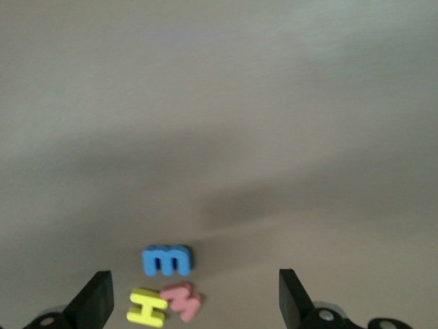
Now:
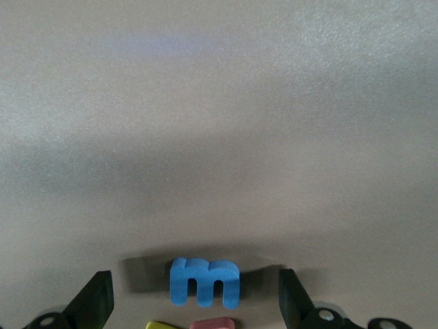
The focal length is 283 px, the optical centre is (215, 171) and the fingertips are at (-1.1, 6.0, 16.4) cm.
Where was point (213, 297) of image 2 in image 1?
[172, 269]
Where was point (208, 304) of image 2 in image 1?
[170, 274]
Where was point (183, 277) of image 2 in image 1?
[151, 257]
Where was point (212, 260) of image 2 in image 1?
[170, 246]
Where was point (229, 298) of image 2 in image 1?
[183, 269]
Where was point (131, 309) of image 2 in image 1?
[120, 280]
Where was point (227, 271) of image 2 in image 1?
[180, 252]
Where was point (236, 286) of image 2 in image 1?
[187, 261]
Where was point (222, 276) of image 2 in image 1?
[177, 255]
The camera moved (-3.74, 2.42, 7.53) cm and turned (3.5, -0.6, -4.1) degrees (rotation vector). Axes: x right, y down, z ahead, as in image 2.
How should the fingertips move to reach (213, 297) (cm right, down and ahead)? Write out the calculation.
Match in image 1: (172, 269)
Lens distortion: small
Corrected for the turn = (172, 269) rotated by (-3.5, 0.6, 4.1) degrees = (166, 285)
Disparity in x = 166 - 213 = -47 px
Pixels from centre = 166 - 215 = -49 px
Depth = (focal length * move right - pixels from centre * move ahead) / disparity = (283 * (-3.74) - (-49) * 7.53) / (-47) = (-1058.42 - (-368.97)) / (-47) = -689.45 / (-47) = 14.7 cm
Right of the camera = (x - centre x) * depth / focal length = (213 - 215) * 14.7 / 283 = -0.1 cm
Down from the camera = (y - centre y) * depth / focal length = (297 - 171) * 14.7 / 283 = 6.5 cm
Offset = (right, down, depth) - fingertips = (-0.1, 6.5, 14.7) - (-1.1, 6.0, 16.4) = (1.0, 0.5, -1.7) cm
If I closed now, would that point be between the fingertips? yes
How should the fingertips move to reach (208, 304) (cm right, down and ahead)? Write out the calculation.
Match in image 1: (170, 274)
Lens distortion: small
Corrected for the turn = (170, 274) rotated by (-3.5, 0.6, 4.1) degrees = (164, 290)
Disparity in x = 164 - 208 = -44 px
Pixels from centre = 164 - 215 = -51 px
Depth = (focal length * move right - pixels from centre * move ahead) / disparity = (283 * (-3.74) - (-51) * 7.53) / (-44) = (-1058.42 - (-384.03)) / (-44) = -674.39 / (-44) = 15.3 cm
Right of the camera = (x - centre x) * depth / focal length = (208 - 215) * 15.3 / 283 = -0.4 cm
Down from the camera = (y - centre y) * depth / focal length = (304 - 171) * 15.3 / 283 = 7.2 cm
Offset = (right, down, depth) - fingertips = (-0.4, 7.2, 15.3) - (-1.1, 6.0, 16.4) = (0.7, 1.2, -1.1) cm
If I closed now, would that point be between the fingertips? maybe
